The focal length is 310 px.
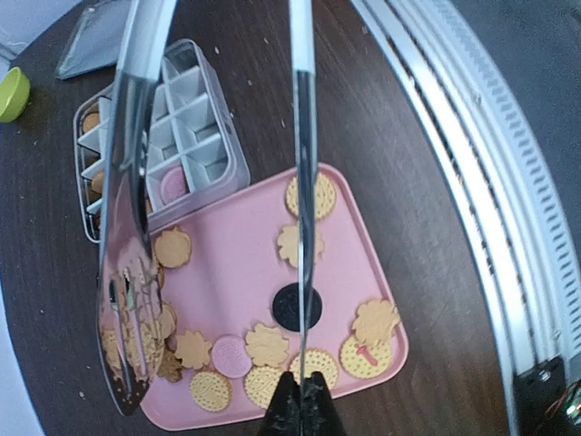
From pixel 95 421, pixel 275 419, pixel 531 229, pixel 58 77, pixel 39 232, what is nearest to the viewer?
pixel 275 419

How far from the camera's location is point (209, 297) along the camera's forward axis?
0.974 ft

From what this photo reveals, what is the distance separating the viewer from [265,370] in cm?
27.2

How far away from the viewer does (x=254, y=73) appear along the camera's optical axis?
322mm

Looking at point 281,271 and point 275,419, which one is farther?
point 281,271

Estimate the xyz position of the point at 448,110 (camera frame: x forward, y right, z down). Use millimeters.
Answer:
(285, 160, -125)

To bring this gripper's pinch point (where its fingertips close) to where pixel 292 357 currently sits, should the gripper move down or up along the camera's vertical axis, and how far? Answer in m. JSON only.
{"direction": "down", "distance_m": 0.072}

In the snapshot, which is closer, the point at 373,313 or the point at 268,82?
the point at 373,313

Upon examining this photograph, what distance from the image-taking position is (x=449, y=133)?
282 mm

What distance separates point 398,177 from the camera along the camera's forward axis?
0.940ft

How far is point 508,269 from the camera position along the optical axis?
0.260 meters

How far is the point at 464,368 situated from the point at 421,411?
0.204 ft

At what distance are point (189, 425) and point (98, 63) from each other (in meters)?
0.523

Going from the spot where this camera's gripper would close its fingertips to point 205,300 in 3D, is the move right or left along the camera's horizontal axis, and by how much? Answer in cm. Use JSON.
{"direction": "left", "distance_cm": 9.6}

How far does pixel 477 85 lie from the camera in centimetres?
28.0

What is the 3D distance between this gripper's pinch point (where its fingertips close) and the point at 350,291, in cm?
19.2

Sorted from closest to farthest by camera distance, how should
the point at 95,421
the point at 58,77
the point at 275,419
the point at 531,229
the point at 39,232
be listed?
the point at 275,419, the point at 531,229, the point at 95,421, the point at 39,232, the point at 58,77

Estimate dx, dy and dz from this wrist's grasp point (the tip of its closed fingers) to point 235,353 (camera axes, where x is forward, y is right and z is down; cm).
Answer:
(18.9, -6.4, 7.2)

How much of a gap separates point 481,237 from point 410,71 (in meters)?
0.194

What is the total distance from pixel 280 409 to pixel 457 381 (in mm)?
272

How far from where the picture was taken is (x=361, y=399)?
0.268m

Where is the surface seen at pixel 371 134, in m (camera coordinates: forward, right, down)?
(0.294, 0.074, -0.094)

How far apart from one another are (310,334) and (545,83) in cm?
40.8

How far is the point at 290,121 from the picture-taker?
308 millimetres

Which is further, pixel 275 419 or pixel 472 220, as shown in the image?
pixel 472 220

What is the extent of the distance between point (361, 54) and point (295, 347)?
320 millimetres

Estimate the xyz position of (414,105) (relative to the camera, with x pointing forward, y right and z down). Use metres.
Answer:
(0.291, 0.123, -0.129)
